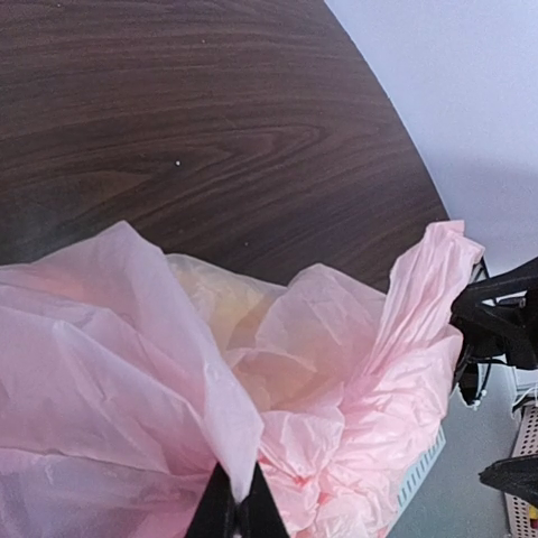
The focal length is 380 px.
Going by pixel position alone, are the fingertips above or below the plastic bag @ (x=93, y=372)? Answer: below
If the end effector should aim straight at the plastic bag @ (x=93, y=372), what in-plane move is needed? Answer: 45 millimeters to the left and 15 millimeters up
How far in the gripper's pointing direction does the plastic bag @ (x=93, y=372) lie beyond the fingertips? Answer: 25 millimeters
